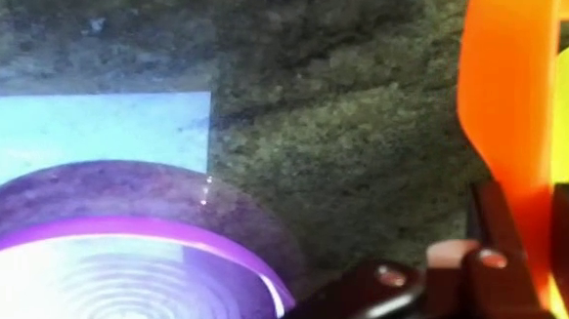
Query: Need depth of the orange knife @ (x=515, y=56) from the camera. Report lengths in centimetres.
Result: 15
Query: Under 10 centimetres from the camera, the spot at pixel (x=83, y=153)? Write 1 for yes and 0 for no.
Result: 0
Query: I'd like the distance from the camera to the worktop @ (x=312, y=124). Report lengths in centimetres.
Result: 31
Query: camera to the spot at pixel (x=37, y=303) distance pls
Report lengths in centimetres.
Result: 38
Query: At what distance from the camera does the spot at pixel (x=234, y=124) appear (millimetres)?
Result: 308
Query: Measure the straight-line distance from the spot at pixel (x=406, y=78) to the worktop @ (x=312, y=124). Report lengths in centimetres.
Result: 5
